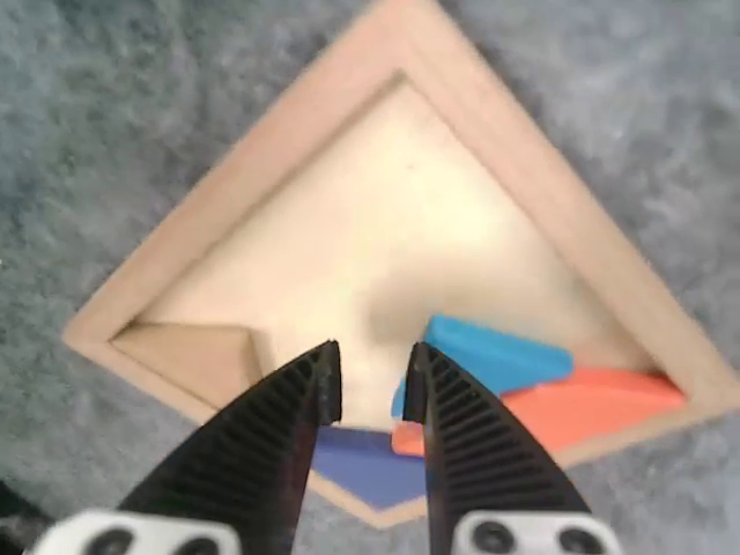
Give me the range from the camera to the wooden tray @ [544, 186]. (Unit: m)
The wooden tray @ [544, 186] sits about 0.097m away.
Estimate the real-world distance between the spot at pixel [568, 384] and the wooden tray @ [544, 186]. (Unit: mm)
About 56mm, straight-line.
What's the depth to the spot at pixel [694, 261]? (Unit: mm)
I'd say 110mm.
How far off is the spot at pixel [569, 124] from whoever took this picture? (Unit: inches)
Roughly 3.7in.
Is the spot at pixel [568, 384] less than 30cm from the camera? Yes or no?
Yes
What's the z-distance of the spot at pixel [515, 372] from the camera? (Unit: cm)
Approximately 12.9cm.
